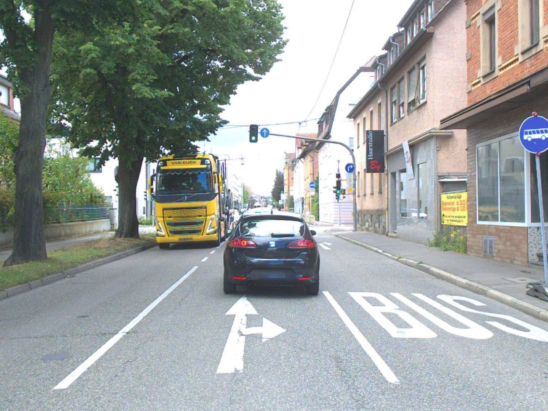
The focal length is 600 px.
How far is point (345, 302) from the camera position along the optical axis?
9833 mm

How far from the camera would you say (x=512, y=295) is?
10.3 m

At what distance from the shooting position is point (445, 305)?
9893 mm

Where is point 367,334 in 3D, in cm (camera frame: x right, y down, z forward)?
(116, 152, 733)

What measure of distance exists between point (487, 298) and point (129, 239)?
57.4ft

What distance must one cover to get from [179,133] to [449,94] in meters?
11.4

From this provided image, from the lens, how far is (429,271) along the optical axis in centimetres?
1495

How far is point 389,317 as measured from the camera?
28.2 ft

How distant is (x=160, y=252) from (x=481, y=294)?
555 inches

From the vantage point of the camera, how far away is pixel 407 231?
83.7 ft

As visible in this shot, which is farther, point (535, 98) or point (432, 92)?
point (432, 92)

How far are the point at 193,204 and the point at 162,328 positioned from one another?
1630cm

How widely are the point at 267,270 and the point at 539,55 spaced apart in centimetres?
814

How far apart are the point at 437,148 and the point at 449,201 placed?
83.2 inches

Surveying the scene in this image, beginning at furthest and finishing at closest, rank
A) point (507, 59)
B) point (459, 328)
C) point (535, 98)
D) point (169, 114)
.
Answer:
point (169, 114) → point (507, 59) → point (535, 98) → point (459, 328)

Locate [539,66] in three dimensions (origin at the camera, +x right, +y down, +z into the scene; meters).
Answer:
(5.97, -2.98, 13.32)

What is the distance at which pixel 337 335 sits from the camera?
7.22 meters

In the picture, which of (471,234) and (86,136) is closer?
(471,234)

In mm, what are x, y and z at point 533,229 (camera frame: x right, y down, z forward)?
(6034, 532, 13794)

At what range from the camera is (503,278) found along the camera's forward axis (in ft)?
40.3

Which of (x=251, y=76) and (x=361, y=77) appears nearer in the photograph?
(x=251, y=76)

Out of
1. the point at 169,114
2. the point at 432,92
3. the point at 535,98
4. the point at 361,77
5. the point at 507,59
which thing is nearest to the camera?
the point at 535,98

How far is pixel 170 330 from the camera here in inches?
301
